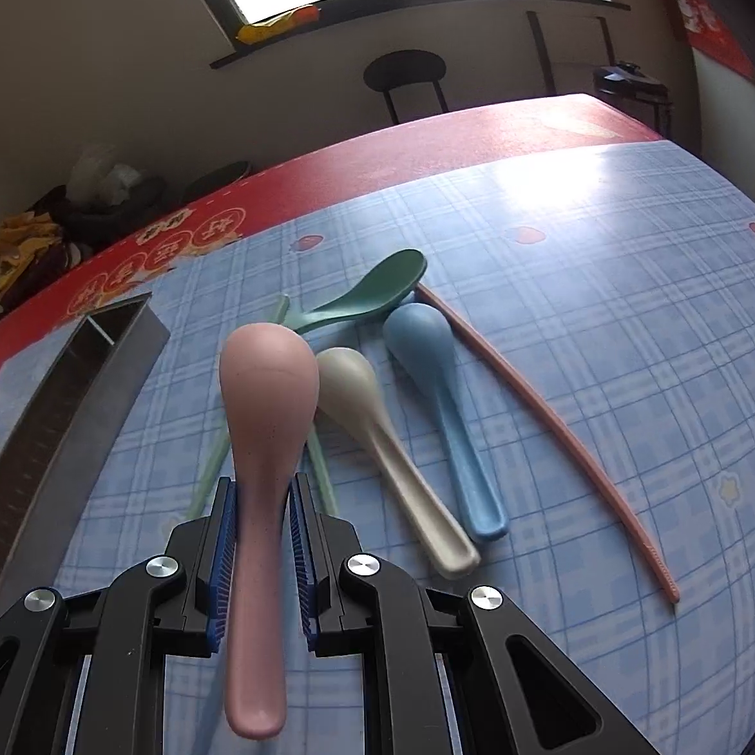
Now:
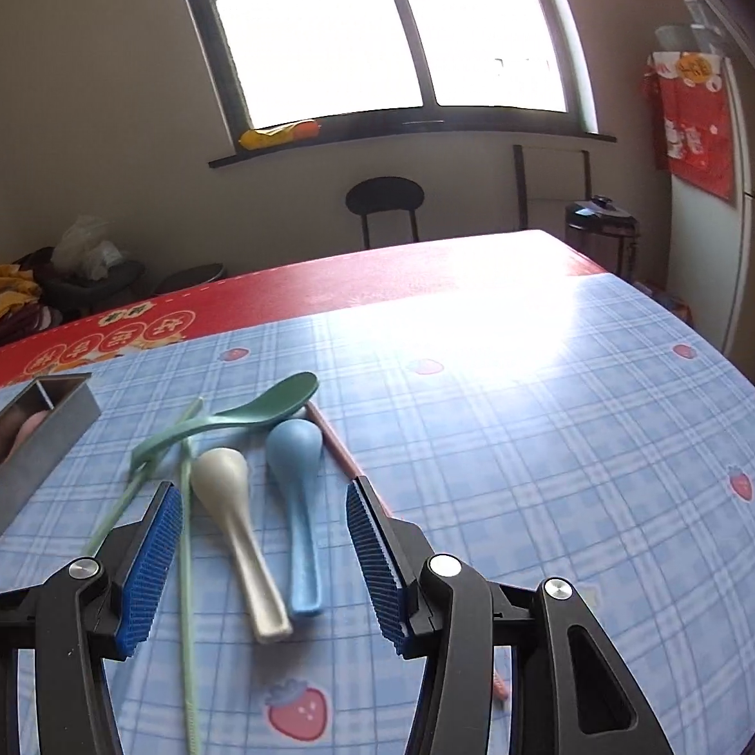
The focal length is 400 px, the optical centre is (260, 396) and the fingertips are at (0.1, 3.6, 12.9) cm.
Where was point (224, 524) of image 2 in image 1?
[363, 436]
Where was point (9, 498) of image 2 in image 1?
[90, 454]
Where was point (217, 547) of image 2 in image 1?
[361, 466]
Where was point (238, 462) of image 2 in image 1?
[359, 361]
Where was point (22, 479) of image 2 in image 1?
[99, 428]
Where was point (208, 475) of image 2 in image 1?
[327, 381]
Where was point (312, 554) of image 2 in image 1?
[476, 461]
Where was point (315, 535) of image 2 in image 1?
[471, 436]
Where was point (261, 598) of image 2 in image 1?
[433, 523]
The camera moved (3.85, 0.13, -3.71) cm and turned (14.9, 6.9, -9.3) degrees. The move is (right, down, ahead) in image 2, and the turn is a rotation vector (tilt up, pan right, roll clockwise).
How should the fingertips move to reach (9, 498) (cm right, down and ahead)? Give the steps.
In image 1: (90, 454)
Lens distortion: too large to triangulate
Estimated depth ≈ 25.7 cm
Right of the camera ≈ -19.3 cm
Down from the camera ≈ 7.9 cm
Offset = (right, down, depth) − fingertips = (-19.3, 7.9, 25.7) − (0.1, 3.6, 12.9) = (-19.4, 4.3, 12.8) cm
Between the fingers? no
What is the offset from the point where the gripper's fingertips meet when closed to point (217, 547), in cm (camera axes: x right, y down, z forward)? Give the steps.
In image 1: (361, 466)
Lens distortion: small
Corrected for the turn = (361, 466) rotated by (-14.9, -6.9, 9.3) degrees = (295, 591)
Shift in x = 295 − 217 = 78 px
Pixels from centre = 295 − 260 = 35 px
Depth = (focal length × move right − pixels from centre × move ahead) / shift = (400 × 3.85 − 35 × (-3.71)) / 78 = (1540 − (-129.85)) / 78 = 1669.85 / 78 = 21.4 cm
Right of the camera ≈ -2.4 cm
Down from the camera ≈ 8.5 cm
Offset = (right, down, depth) − fingertips = (-2.4, 8.5, 21.4) − (0.1, 3.6, 12.9) = (-2.5, 4.9, 8.5) cm
Between the fingers? no
